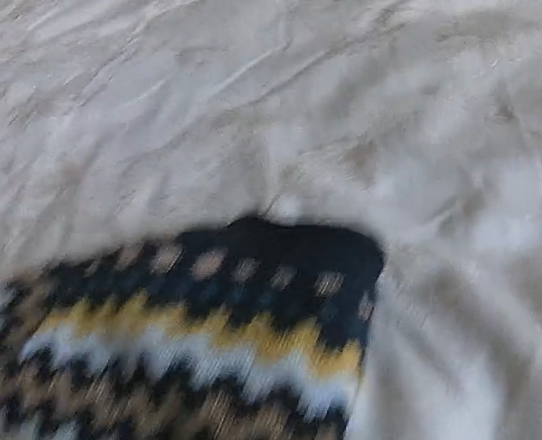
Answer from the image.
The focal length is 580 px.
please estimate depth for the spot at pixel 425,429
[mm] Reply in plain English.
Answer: Looks like 193mm.
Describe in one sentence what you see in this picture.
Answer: A dark fabric item with yellow, white and brown zigzag patterns and a row of pale spots lies on a wrinkled, light-coloured cloth.
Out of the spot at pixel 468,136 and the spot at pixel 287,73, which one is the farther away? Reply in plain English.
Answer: I'd go with the spot at pixel 287,73.
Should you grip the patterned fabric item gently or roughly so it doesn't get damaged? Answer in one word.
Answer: Gently
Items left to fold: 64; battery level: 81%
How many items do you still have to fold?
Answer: 64 items
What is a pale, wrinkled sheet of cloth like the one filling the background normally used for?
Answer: It is normally used to cover a surface such as a bed or a table.
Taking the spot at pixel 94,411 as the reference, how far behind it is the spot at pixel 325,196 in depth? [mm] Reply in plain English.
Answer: I'd say 94mm.
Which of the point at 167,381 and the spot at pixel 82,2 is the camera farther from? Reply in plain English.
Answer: The spot at pixel 82,2 is the farther one.
